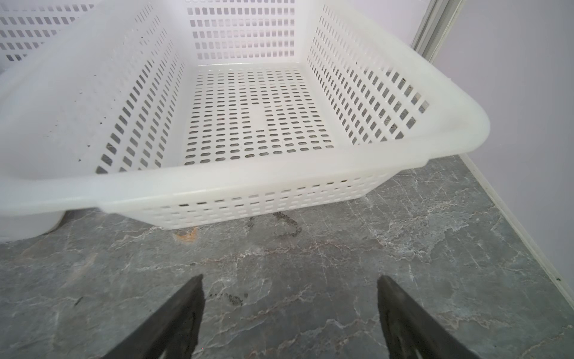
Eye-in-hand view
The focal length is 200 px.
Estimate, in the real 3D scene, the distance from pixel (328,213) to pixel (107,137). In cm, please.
Looks like 18.2 cm.
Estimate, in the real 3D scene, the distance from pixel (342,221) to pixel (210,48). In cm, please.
Looks like 32.1 cm.
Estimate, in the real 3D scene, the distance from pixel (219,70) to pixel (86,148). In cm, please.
Looks like 25.8 cm.
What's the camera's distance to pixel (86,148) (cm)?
Its depth is about 12.1 cm.
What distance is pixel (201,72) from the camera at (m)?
Approximately 0.327 m.
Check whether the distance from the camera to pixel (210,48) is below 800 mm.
Yes.
